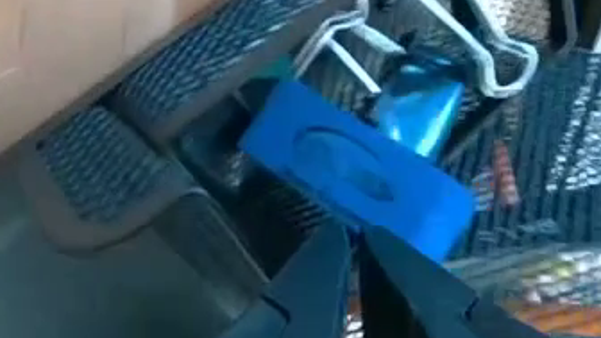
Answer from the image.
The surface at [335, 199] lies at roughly 11.3 cm from the camera.
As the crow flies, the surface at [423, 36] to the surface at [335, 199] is 5.2 cm.
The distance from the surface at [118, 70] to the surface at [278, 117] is 3.5 cm.
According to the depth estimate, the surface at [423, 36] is 14.0 cm from the camera.
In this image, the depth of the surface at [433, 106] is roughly 13.3 cm.
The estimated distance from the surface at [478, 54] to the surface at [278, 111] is 5.0 cm.
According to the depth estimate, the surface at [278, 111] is 12.1 cm from the camera.
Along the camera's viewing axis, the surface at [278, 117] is 12.0 cm out.
